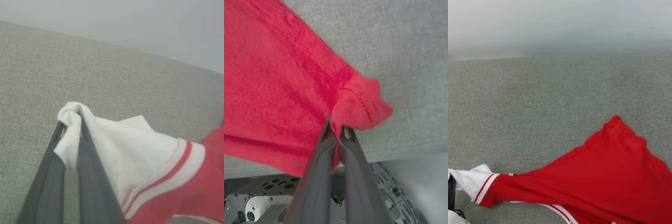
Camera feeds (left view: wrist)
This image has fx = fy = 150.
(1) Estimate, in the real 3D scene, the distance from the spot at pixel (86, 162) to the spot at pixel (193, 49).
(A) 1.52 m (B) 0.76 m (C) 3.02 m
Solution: B
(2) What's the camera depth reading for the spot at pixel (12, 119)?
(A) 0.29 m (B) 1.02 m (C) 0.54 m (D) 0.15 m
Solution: D
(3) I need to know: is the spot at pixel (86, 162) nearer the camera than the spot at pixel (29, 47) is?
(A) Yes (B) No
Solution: A
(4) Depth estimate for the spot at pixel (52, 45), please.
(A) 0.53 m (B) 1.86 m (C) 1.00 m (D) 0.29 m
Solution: D
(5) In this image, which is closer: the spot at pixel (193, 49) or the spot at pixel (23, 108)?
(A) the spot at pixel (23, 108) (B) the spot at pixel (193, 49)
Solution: A
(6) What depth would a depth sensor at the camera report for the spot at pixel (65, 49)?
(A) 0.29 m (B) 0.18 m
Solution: A
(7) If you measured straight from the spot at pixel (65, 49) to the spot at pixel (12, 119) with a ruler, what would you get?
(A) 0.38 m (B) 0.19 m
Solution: B
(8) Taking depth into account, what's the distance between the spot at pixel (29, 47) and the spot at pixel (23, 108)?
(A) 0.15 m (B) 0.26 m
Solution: A
